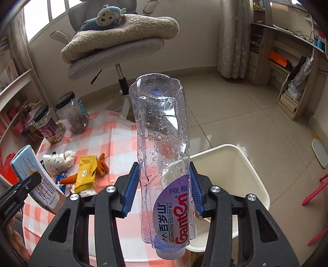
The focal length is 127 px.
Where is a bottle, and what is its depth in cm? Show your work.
Location: (164, 156)
Opposite edges: (139, 168), (189, 164)
Size in pixels = √((189 - 139)² + (168 - 164)²) = 50 px
Real size ≈ 4.6 cm
Distance = focal length · real size / size in pixels = 127 · 4.6 / 50 = 11.7 cm
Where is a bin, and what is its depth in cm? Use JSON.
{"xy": [242, 176], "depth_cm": 29.3}
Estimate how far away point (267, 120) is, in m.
0.706
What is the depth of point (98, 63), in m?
0.389
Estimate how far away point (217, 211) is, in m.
0.057
